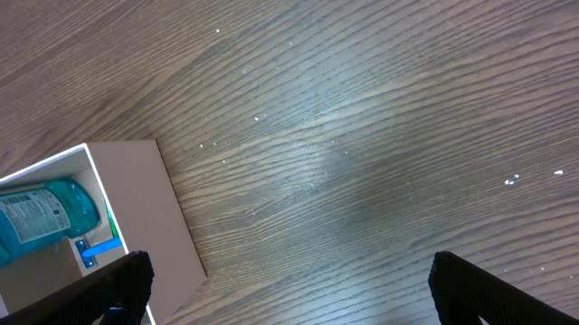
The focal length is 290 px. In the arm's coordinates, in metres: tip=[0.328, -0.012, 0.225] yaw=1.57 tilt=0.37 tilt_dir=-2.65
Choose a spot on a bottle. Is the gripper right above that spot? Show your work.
Bottle: pixel (49, 212)
Spot straight below the gripper: (326, 170)
Offset right in the image ≈ -0.312 m
Offset up in the image ≈ -0.052 m
Image right, in the arm's axes = (cos(yaw), sin(yaw)) = (cos(1.57), sin(1.57)) = (0.001, 1.000)
Image up, in the arm's axes = (-sin(yaw), cos(yaw)) = (-1.000, 0.001)
Move = offset right × image right + offset up × image up = -0.312 × (0.001, 1.000) + (-0.052) × (-1.000, 0.001) = (0.052, -0.312) m
New position = tip + move = (0.328, -0.012) + (0.052, -0.312) = (0.380, -0.324) m
Distance to move = √(0.052² + (-0.312)²) = 0.316 m
Lined up (within 0.02 m)? 0.316 ≥ 0.02, so no
